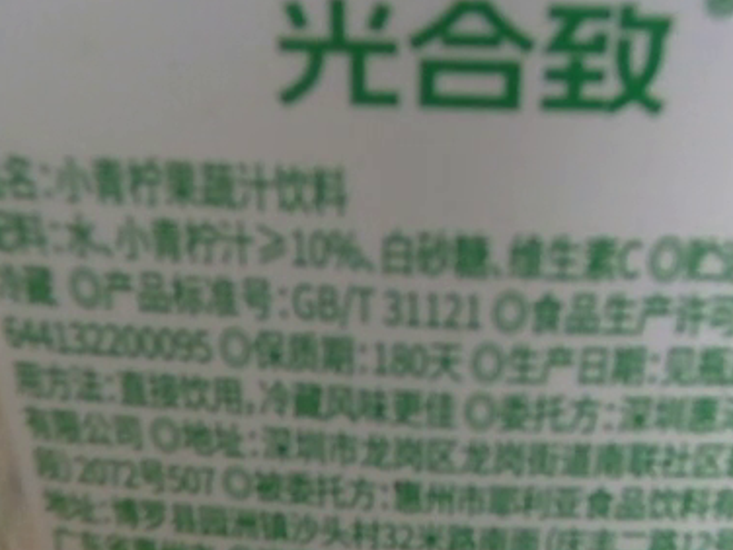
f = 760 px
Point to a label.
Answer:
x=443, y=332
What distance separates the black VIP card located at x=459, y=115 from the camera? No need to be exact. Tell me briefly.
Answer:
I don't see a black VIP card.
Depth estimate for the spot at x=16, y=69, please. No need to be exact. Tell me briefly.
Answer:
Roughly 2 in from the viewpoint.
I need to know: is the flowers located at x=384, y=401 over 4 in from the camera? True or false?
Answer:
I can't find the flowers in this picture.
